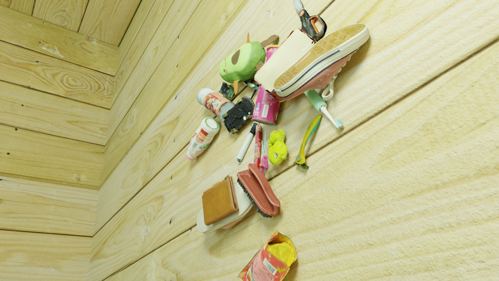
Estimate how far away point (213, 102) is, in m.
1.226
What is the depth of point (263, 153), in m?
0.957
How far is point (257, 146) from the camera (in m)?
1.014
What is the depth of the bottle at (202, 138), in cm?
130.8
